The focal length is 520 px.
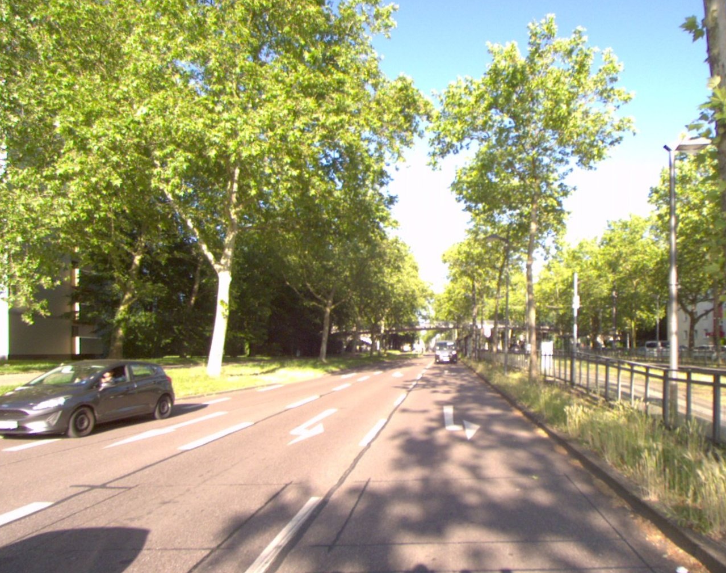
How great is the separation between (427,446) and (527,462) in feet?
6.66

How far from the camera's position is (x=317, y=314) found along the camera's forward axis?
66.4 metres

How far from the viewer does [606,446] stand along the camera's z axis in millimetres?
6130

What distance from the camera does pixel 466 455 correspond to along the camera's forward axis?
757 cm

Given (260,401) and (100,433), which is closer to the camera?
(100,433)

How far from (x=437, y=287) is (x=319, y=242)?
38.0m

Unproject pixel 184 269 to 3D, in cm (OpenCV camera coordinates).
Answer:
(-1310, -108, 4150)

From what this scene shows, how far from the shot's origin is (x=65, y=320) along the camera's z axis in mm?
44401

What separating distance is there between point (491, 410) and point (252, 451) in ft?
20.8

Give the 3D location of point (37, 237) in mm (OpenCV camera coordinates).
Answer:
(-9816, -1366, 17645)

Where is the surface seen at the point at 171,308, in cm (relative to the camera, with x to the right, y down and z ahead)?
(-1476, 196, 4305)

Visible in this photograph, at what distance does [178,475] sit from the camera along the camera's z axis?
24.4ft

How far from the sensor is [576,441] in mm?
7052

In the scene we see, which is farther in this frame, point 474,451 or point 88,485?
point 474,451

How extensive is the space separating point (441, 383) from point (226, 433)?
13269mm

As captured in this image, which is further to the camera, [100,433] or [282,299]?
[282,299]

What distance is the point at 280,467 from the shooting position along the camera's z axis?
24.7 feet

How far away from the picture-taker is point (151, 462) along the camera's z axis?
8.48m

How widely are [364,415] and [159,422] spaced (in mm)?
4806

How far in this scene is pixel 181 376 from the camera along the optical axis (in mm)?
22149

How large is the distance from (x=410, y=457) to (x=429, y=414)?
4.76 meters

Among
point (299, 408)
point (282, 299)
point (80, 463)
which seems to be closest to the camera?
point (80, 463)

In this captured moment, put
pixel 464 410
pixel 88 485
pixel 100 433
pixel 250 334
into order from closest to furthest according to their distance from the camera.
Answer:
pixel 88 485, pixel 100 433, pixel 464 410, pixel 250 334
